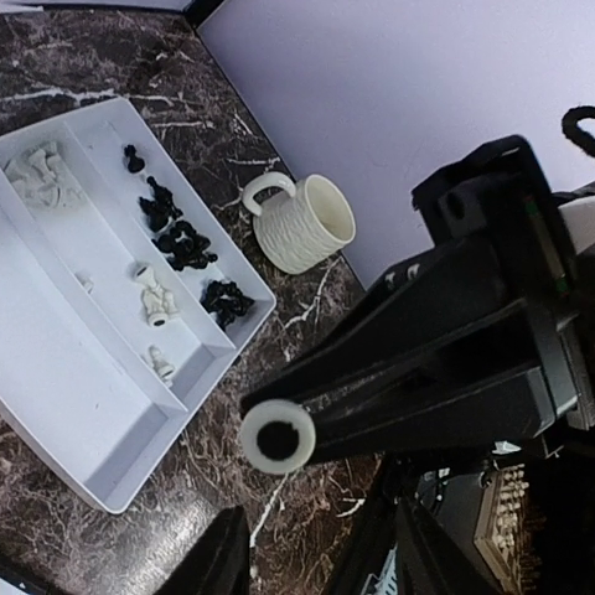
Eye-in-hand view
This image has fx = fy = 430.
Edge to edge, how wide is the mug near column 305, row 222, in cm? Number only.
11.8
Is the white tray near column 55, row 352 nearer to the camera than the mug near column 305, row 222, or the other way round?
white tray
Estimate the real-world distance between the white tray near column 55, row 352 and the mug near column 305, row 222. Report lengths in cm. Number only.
28.9
